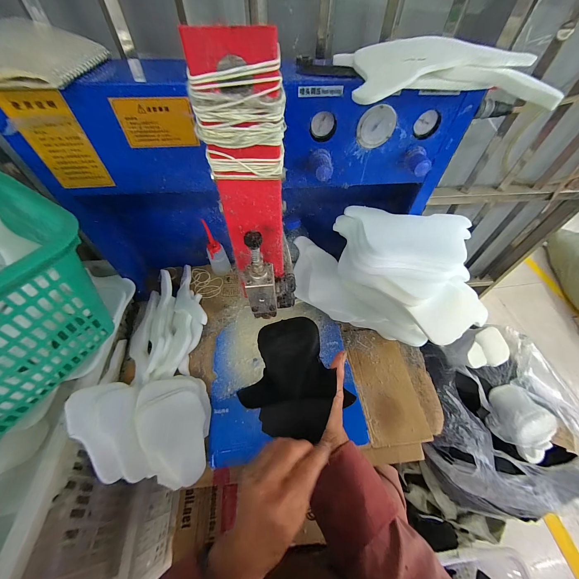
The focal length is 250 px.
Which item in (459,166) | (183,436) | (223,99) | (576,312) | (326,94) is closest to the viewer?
(223,99)

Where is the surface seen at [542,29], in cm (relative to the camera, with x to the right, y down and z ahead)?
(42.8, -43.9, 41.7)

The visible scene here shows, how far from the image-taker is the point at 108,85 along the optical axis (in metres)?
0.347

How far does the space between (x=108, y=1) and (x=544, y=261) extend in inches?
86.52

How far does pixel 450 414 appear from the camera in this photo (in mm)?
625

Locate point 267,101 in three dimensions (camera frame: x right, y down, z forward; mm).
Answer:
(-15, -131, 173)

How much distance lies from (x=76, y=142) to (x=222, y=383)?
0.472 m

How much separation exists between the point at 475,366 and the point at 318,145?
0.705m

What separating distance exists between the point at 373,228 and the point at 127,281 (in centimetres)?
56.4

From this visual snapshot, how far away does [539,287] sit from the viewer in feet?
4.766

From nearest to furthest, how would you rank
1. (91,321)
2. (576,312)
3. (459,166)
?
(91,321)
(459,166)
(576,312)

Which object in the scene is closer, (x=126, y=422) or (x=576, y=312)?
(x=126, y=422)

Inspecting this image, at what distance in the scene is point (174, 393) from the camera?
465mm

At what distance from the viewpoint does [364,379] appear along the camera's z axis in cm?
53.5

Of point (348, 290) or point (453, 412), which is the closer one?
point (348, 290)

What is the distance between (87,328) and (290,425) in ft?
1.148

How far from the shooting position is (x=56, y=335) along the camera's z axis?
0.339m

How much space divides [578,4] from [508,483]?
91.7 centimetres

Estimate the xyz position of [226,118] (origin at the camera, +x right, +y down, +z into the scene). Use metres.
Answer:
(-0.046, -0.124, 0.179)

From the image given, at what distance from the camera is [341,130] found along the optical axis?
1.230ft

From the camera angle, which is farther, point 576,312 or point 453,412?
point 576,312

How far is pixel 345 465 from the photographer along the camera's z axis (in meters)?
0.320

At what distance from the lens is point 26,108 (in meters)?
0.312
